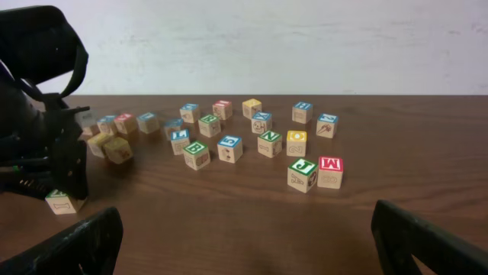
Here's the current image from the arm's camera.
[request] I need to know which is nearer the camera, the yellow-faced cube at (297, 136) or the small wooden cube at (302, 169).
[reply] The small wooden cube
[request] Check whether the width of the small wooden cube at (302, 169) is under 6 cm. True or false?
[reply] True
